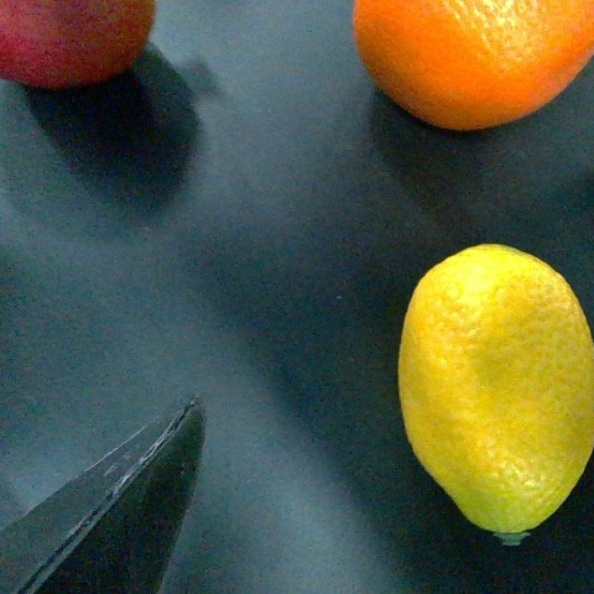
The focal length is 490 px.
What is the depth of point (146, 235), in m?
0.183
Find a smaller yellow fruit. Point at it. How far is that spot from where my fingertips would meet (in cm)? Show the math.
Where the fingertips would meet: pixel (410, 414), depth ~ 10.0 cm
Smaller yellow fruit: pixel (498, 370), depth ~ 12.7 cm
Forward = object depth - fingertip depth = 12.7 - 10.0 = 2.7 cm
Right of the fingertips ~ 2.5 cm
Down from the fingertips ~ -0.5 cm
Distance = sqrt(forward**2 + right**2 + down**2) = sqrt(2.7**2 + 2.5**2 + (-0.5)**2) = 3.7 cm
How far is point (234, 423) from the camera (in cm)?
16.2
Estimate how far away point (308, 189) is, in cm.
20.2
